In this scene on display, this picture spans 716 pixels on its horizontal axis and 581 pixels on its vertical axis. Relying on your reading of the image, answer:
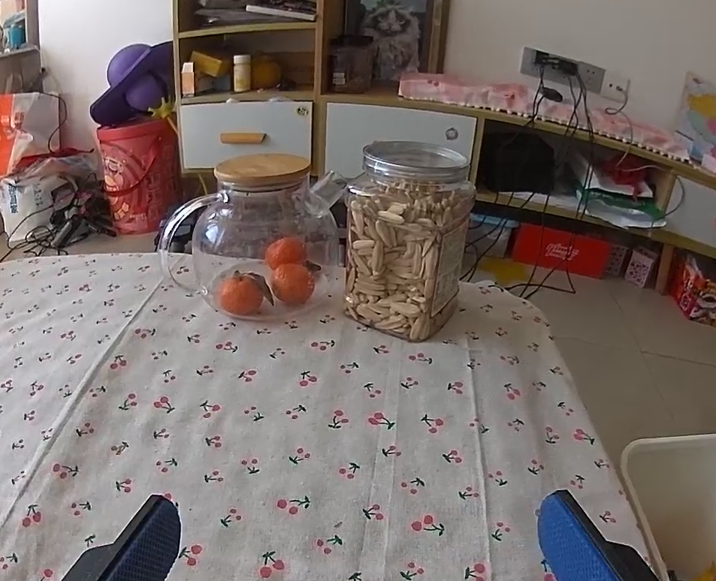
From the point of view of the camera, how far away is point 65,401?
297 millimetres

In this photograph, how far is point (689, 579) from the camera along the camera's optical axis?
38.8 cm

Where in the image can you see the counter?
(294,403)

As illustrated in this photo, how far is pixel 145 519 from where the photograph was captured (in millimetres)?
80

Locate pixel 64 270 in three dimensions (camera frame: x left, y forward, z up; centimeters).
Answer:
(34.3, 47.0, 3.8)

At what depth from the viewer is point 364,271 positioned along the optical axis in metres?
0.383

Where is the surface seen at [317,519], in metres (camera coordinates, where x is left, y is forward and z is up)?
(0.023, 0.239, -0.129)

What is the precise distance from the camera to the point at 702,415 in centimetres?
76.3

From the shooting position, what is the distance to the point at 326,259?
414 millimetres

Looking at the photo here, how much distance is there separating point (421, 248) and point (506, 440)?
15.6 centimetres

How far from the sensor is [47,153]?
1.368 m

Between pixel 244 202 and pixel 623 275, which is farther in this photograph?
pixel 623 275

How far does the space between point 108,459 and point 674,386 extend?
1.051m

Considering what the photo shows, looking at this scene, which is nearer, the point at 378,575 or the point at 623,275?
the point at 378,575

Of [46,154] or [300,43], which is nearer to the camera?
[300,43]

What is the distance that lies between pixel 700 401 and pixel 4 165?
2.198 metres

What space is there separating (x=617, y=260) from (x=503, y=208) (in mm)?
402

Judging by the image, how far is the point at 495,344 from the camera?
0.391m
